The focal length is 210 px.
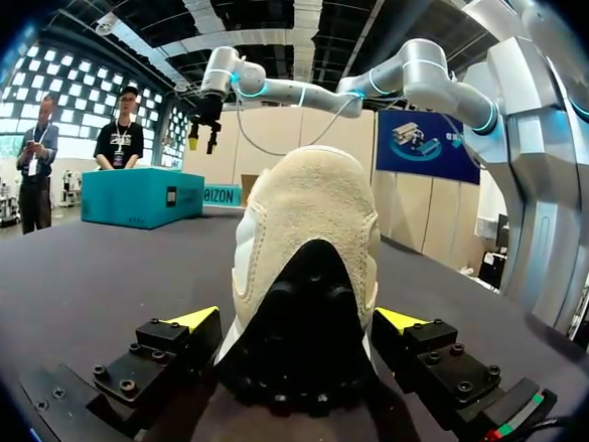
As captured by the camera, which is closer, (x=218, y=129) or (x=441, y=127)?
(x=218, y=129)

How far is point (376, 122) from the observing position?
1.999 meters

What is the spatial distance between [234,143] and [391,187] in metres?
1.890

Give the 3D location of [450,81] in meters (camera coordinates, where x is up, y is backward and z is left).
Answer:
(0.348, -0.326, -0.375)

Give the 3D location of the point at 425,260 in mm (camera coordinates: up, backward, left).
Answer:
(-81, -386, -278)

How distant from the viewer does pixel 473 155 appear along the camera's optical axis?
487 millimetres

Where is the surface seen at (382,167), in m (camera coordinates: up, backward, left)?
(0.515, -1.865, -0.829)

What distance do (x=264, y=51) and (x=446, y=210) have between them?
6.280 metres

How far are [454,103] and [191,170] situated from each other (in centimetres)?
280.6

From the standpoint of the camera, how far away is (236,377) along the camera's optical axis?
0.257 feet

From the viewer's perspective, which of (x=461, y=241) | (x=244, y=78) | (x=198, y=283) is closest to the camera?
(x=198, y=283)

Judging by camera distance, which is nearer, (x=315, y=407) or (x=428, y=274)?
(x=315, y=407)

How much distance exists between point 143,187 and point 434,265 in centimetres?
64.3

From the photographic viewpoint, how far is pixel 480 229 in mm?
2046

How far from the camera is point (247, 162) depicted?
2439 millimetres

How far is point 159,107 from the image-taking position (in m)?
5.595

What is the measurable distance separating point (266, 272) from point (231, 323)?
10.0 centimetres

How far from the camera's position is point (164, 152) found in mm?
6092

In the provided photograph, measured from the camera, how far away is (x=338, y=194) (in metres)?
0.078

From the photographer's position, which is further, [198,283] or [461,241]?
[461,241]

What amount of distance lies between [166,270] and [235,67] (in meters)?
0.649

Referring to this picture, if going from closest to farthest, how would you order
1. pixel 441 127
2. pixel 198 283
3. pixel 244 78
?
pixel 198 283
pixel 244 78
pixel 441 127

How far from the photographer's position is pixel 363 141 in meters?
2.086
